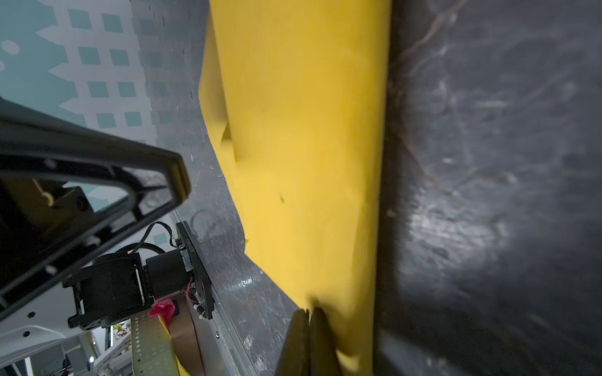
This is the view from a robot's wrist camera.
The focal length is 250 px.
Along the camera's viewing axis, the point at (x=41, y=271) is eighty-two millimetres out.
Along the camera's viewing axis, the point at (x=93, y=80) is five hundred thirty millimetres out.
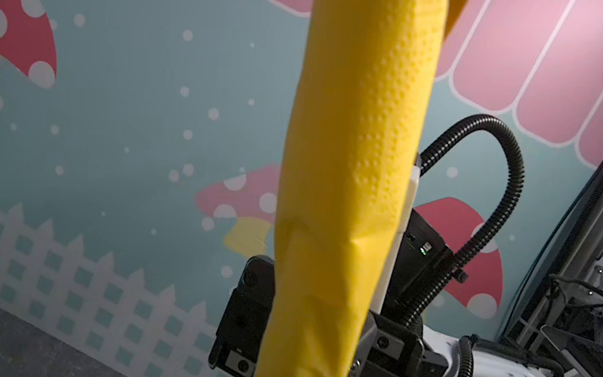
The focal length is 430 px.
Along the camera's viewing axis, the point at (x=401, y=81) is seventy-five millimetres out.
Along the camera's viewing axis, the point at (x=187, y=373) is seven hundred sixty-six millimetres out.
